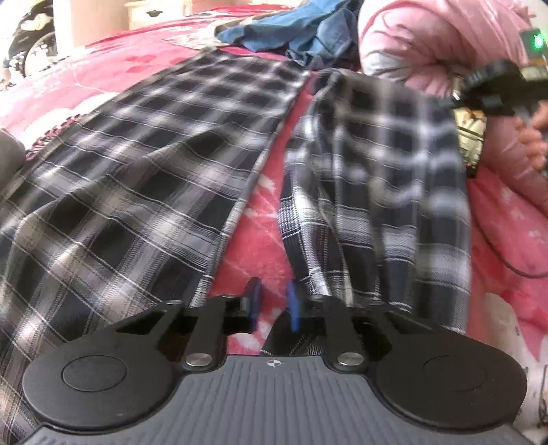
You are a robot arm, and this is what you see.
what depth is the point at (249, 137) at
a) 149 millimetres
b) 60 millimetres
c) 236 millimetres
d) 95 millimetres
c)
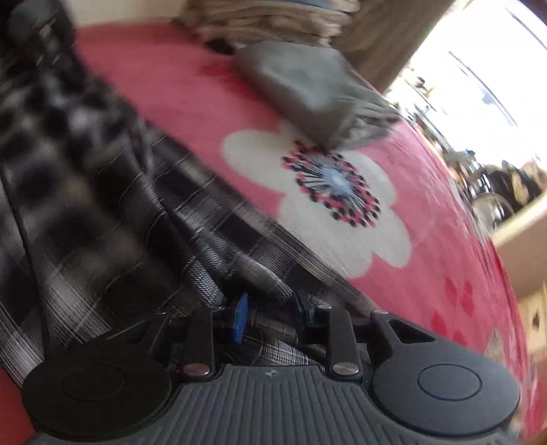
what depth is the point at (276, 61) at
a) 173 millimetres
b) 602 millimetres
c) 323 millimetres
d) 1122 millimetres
c)
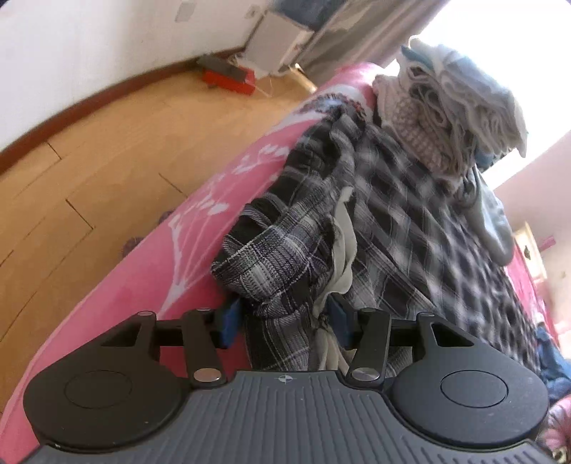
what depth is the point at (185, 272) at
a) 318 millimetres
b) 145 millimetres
b)
